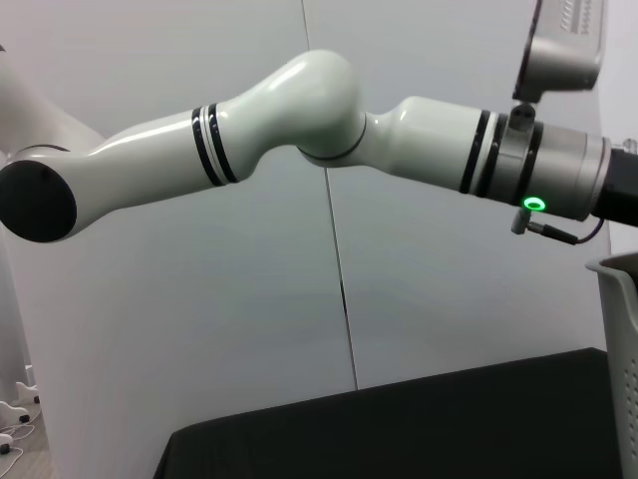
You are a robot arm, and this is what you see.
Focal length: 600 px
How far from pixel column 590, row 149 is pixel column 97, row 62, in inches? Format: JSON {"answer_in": 22.7}
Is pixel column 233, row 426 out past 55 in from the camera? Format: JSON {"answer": false}
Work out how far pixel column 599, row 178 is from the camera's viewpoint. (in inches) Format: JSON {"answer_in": 15.6}
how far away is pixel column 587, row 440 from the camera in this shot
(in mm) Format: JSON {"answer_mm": 632}
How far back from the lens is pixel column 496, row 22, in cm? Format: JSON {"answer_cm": 79.1}
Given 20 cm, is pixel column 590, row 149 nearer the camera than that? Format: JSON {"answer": false}
